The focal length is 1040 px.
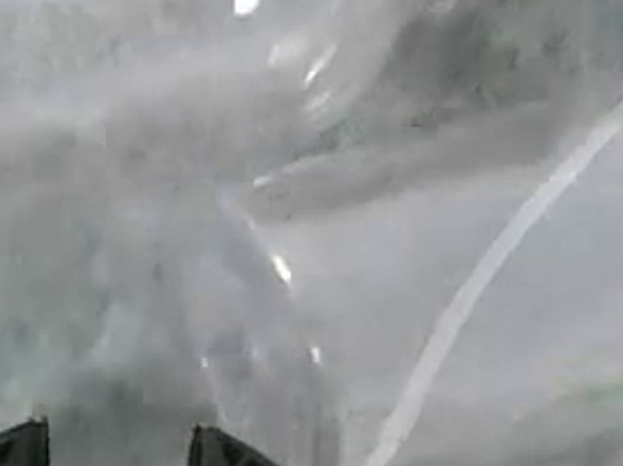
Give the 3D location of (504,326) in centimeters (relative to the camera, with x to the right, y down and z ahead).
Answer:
(2.7, 1.3, 15.2)

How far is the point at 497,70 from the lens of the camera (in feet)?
0.537

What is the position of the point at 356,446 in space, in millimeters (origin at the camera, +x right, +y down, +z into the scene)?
(6, 30, 146)

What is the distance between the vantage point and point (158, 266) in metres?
0.145

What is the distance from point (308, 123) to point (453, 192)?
2.3cm

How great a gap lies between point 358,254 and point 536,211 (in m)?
0.027

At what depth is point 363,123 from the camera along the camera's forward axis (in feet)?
0.515

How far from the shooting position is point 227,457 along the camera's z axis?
121 mm

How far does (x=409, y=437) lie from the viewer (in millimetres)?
148

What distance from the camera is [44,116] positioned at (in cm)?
14.5

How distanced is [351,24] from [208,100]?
0.082 ft

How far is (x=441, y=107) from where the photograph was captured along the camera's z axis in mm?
160

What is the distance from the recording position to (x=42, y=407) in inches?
5.42

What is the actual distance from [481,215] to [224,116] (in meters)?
0.039

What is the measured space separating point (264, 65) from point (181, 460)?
5.8 cm

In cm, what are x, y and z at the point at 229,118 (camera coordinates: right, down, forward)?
(-1.2, -1.7, 15.2)

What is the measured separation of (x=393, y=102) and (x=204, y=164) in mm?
30

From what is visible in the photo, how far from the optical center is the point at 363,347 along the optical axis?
14.7cm
